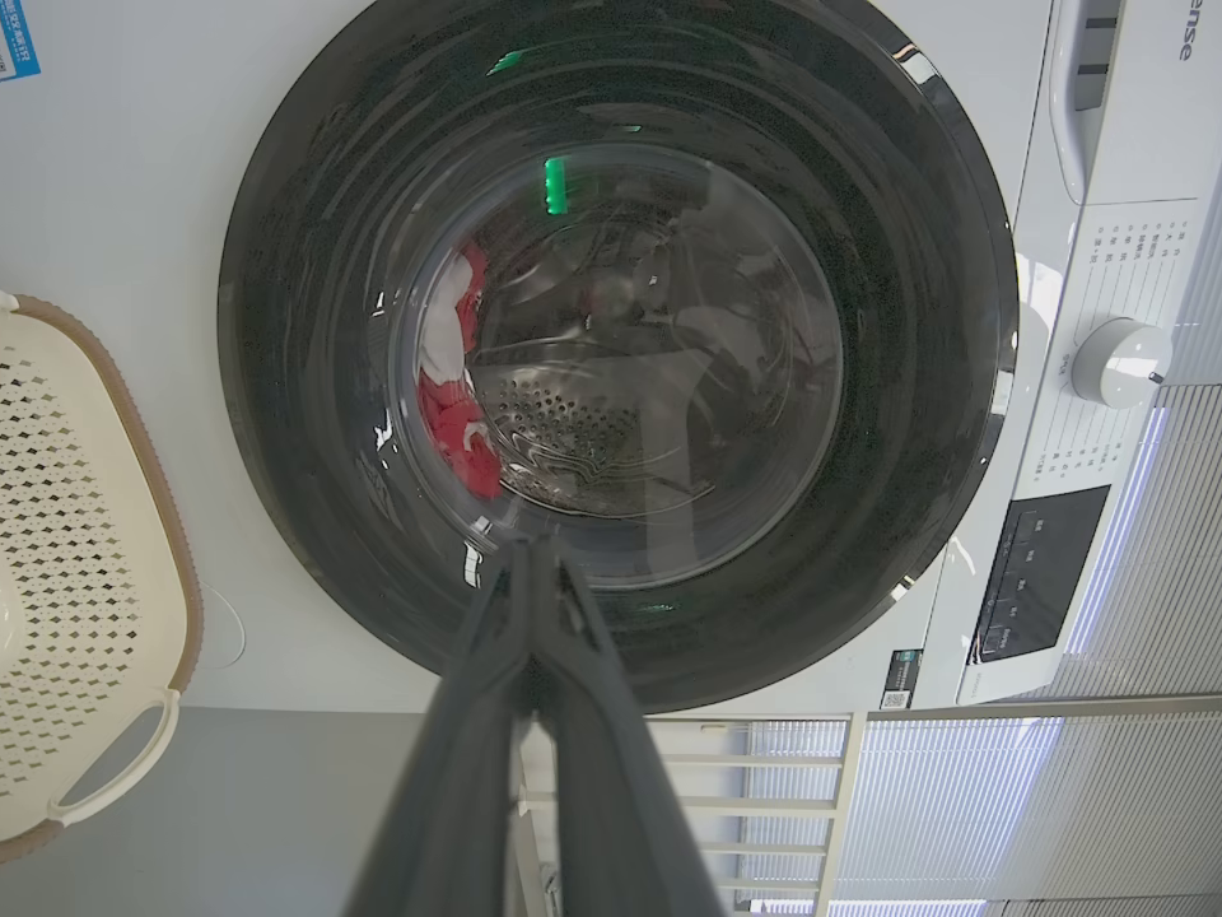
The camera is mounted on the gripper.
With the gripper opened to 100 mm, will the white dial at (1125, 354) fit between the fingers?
yes

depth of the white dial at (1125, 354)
The white dial at (1125, 354) sits about 351 mm away.

